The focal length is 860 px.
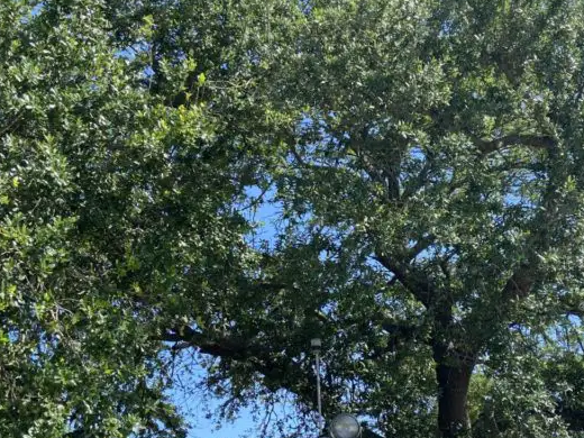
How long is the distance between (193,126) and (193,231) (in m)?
1.39

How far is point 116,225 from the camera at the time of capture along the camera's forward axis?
34.6 ft

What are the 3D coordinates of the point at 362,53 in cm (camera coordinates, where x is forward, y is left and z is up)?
(1198, -97, 226)

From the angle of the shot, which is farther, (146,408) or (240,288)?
(240,288)

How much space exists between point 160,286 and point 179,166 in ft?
5.89

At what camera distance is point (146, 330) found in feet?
34.2

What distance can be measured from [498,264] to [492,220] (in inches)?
24.2

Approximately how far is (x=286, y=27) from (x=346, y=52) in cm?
129

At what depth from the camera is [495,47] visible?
41.8ft

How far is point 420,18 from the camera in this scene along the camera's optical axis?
40.9 ft

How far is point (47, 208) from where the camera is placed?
9.63m

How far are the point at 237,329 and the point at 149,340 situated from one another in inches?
75.2

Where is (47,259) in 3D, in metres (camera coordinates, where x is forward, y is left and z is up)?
(8.74, 2.41, -0.42)

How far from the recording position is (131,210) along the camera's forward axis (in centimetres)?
1059

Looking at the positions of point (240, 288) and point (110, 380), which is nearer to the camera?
point (110, 380)

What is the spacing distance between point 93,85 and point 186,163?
5.36 ft

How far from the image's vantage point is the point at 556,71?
11.9 m

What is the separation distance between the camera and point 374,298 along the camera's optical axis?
12.3 m

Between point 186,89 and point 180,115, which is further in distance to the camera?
point 186,89

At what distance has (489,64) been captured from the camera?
1283cm

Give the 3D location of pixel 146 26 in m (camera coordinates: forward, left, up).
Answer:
(12.17, 1.97, 2.61)
